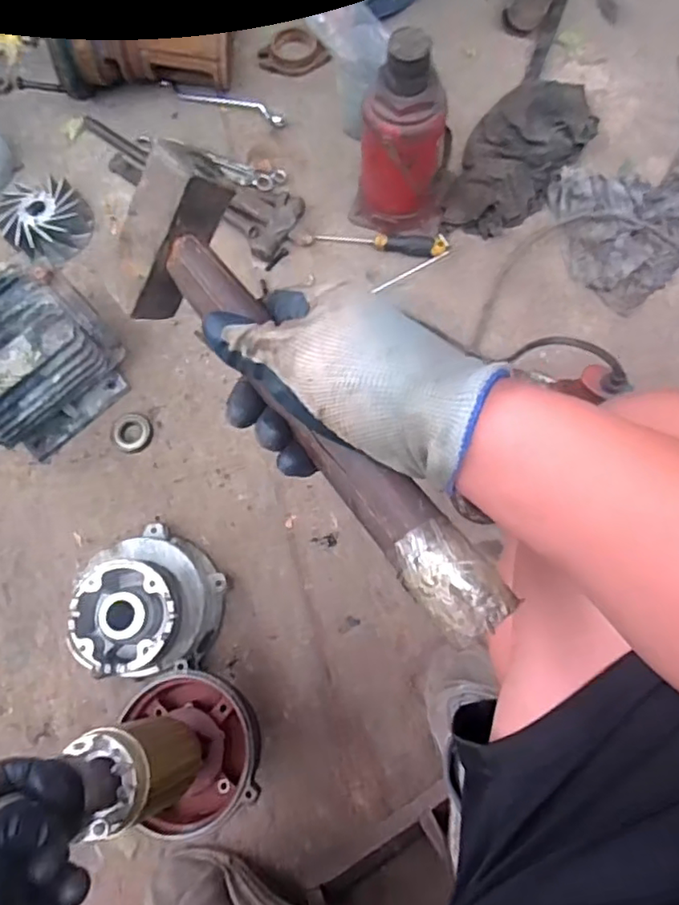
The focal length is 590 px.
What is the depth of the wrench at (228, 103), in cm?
106.8
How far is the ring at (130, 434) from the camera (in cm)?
90.7
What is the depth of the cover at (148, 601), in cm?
79.1
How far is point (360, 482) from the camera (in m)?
0.28
